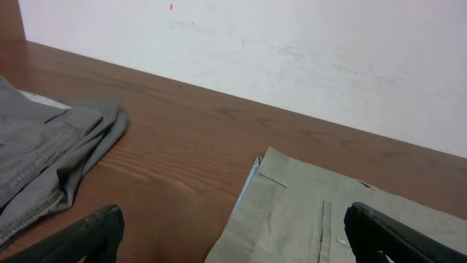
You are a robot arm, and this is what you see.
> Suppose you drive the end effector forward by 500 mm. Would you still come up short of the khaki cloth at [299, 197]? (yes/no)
no
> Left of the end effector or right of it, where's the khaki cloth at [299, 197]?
right
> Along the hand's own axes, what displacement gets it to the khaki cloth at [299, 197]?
99 mm right, 178 mm down, 211 mm forward
